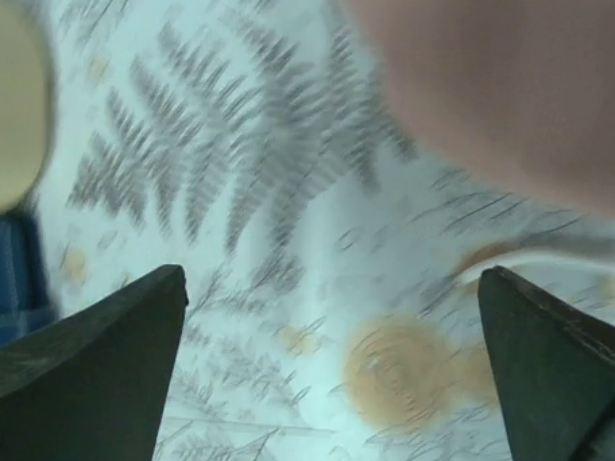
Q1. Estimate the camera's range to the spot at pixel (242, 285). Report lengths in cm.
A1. 24.7

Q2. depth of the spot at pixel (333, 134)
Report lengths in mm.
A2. 229

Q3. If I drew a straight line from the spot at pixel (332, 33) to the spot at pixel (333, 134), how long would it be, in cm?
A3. 3.9

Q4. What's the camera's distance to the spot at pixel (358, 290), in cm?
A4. 23.3

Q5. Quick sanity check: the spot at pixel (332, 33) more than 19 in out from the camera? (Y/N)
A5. N

